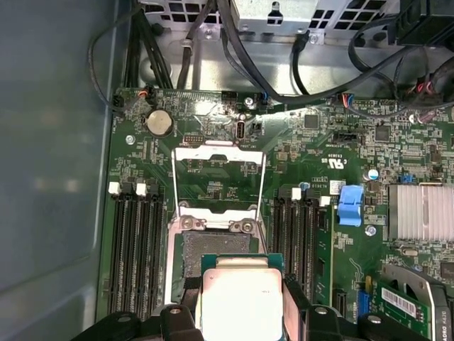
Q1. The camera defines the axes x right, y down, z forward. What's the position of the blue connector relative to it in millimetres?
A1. (98, 26, 218)

